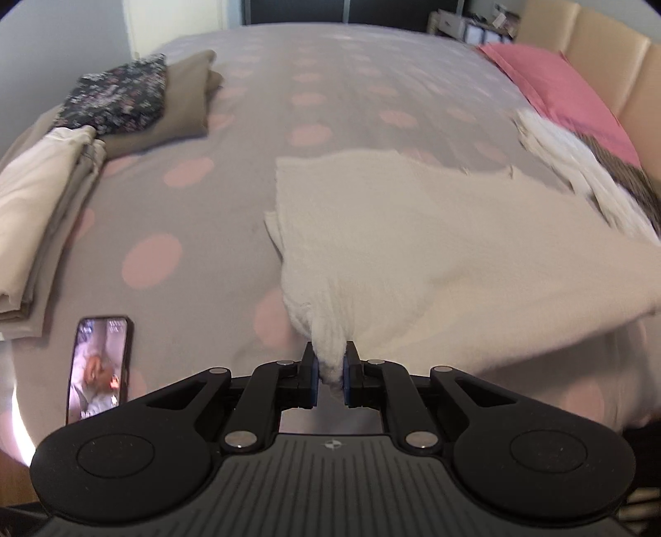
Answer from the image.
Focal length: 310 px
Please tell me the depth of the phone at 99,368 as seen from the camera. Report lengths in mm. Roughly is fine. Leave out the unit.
218
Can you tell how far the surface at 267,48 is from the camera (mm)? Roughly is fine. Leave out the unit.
790
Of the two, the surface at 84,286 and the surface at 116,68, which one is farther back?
surface at 116,68
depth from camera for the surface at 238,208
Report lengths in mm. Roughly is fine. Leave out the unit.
341
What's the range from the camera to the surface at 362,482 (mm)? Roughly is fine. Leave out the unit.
48
